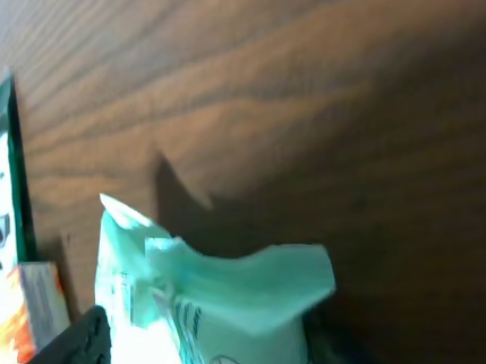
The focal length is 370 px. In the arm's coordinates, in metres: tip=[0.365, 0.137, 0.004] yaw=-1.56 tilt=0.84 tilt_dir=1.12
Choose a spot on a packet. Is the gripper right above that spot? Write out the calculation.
Packet: at (226, 296)
Spot straight below the gripper: (198, 337)
Offset right in the image: about 0.005 m
Offset up in the image: about 0.011 m
Image right, in the arm's axes = (cos(yaw), sin(yaw)) = (cos(-1.56), sin(-1.56)) = (0.011, -1.000)
Image up, in the arm's axes = (-sin(yaw), cos(yaw)) = (1.000, 0.011)
Move = offset right * image right + offset up * image up = 0.005 * (0.011, -1.000) + 0.011 * (1.000, 0.011) = (0.011, -0.005) m
Target = tip + move = (0.365, 0.137) + (0.011, -0.005) = (0.376, 0.132) m
Distance to move = sqrt(0.011^2 + (-0.005)^2) = 0.012 m
Lined up (within 0.02 m)? 0.012 < 0.02, so yes
